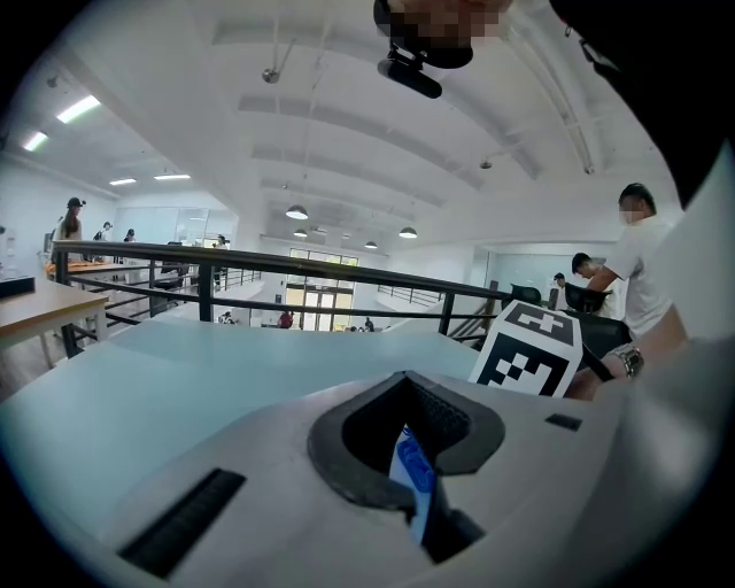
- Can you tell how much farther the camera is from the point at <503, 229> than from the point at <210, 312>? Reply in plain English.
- The point at <503, 229> is farther by 2.76 m.
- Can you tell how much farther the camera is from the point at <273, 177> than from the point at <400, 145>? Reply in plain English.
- The point at <273, 177> is farther by 1.25 m.
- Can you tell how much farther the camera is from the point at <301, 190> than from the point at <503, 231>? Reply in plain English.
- The point at <301, 190> is farther by 1.35 m.
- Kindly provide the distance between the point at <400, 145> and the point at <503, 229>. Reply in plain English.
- Looks like 3.04 m.
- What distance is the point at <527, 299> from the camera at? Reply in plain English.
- About 1.15 m from the camera.
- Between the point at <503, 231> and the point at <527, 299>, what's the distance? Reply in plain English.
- Roughly 3.33 m in a straight line.
